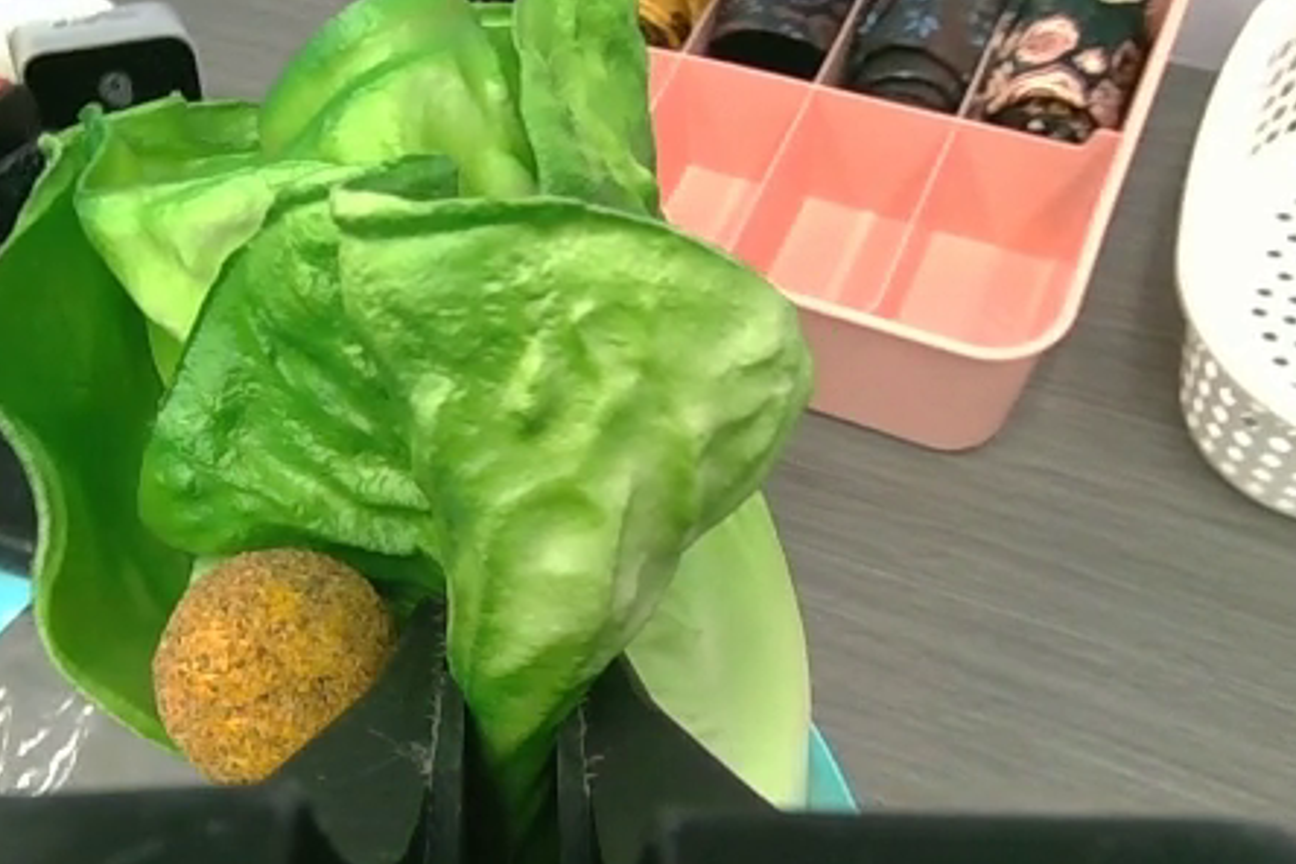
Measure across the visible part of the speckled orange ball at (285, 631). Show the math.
Physical size ≈ 2.7 cm
Opposite edges: (167, 735), (354, 572)
Apparent size = √((354 - 167)² + (735 - 572)²) = 248 px
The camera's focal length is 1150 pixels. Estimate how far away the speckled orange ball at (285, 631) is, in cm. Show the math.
Distance from the camera = focal length · physical size / apparent size = 1150 · 2.7 / 248 = 12.5 cm
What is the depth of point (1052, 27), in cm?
44.3
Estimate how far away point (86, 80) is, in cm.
26.9
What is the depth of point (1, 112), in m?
0.239
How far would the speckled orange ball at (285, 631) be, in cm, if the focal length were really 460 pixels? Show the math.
Distance from the camera = focal length · physical size / apparent size = 460 · 2.7 / 248 = 5.0 cm
